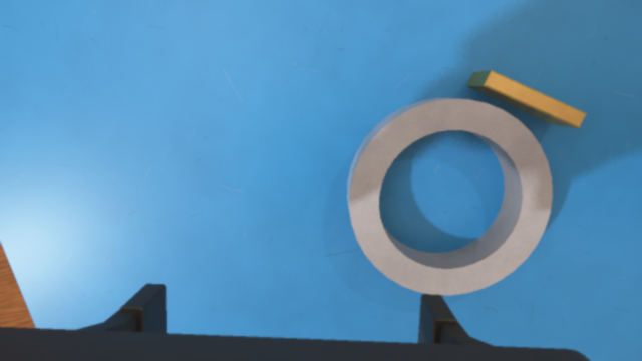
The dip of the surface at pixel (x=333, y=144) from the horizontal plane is 0 degrees.
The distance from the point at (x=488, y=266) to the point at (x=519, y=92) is 9.4 cm.
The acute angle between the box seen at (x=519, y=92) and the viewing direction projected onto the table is 69 degrees.
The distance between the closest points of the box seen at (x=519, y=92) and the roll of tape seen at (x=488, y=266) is 0.6 cm.
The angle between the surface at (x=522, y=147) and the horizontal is 0 degrees.
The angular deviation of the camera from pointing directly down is 12 degrees.
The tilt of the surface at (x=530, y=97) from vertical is 89 degrees.
